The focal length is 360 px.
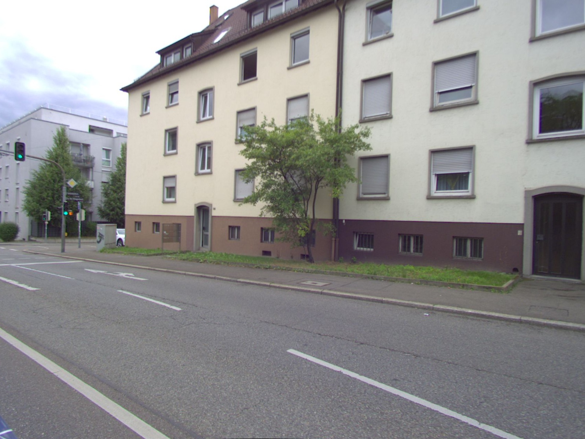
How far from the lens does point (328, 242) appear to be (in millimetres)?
15103

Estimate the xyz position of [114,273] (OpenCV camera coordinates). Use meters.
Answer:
(-6.72, 1.97, 13.32)

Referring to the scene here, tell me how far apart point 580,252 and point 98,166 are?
154 ft

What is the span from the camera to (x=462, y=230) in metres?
12.1

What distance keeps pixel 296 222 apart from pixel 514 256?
26.3 feet

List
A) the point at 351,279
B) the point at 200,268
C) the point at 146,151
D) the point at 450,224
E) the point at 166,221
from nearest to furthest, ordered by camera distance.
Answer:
the point at 351,279 → the point at 450,224 → the point at 200,268 → the point at 166,221 → the point at 146,151

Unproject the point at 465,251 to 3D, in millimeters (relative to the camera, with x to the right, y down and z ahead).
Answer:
(5536, 1003, 12198)

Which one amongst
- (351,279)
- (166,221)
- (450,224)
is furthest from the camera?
(166,221)

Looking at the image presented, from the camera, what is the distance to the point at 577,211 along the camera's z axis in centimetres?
1066

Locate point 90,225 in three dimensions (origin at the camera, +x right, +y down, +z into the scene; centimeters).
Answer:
(-2240, 71, 3883)

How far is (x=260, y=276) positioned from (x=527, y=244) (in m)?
7.89

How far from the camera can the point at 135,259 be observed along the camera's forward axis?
1777 cm

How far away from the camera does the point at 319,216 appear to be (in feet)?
50.1

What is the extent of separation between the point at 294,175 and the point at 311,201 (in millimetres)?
1420

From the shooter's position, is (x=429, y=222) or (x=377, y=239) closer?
(x=429, y=222)

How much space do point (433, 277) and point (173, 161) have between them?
16763 millimetres

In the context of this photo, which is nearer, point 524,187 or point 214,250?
point 524,187

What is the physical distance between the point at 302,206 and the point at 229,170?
7.21 metres

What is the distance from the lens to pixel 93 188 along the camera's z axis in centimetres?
4288

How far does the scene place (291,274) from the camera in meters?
12.0

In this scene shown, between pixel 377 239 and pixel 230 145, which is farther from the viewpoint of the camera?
pixel 230 145

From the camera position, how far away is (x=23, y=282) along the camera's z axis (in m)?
9.87

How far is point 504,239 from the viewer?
37.6 ft
